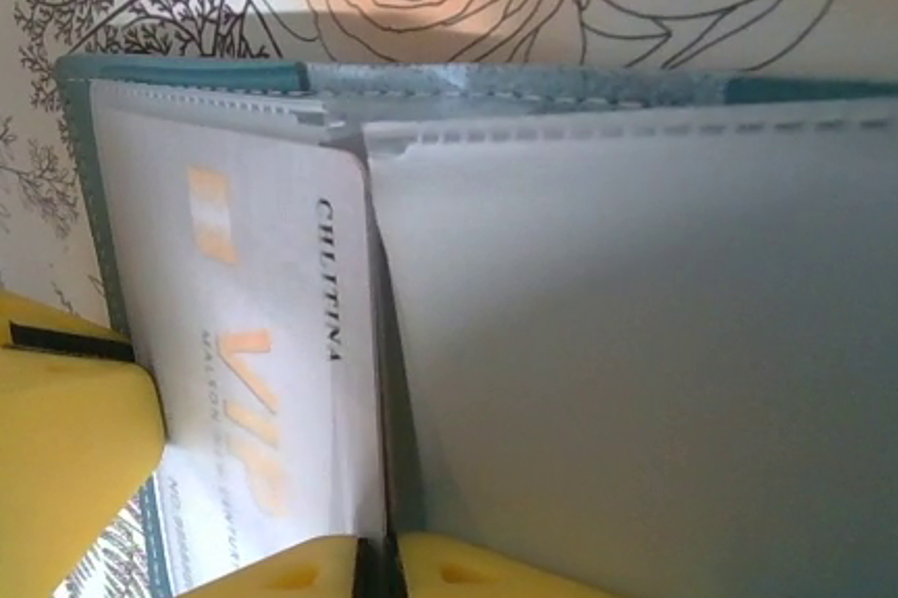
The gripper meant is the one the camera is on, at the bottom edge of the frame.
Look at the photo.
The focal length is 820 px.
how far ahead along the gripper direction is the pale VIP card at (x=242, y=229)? Approximately 1.8 centimeters.
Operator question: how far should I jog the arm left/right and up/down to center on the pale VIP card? 1.6 centimeters to the left and 3.5 centimeters up.
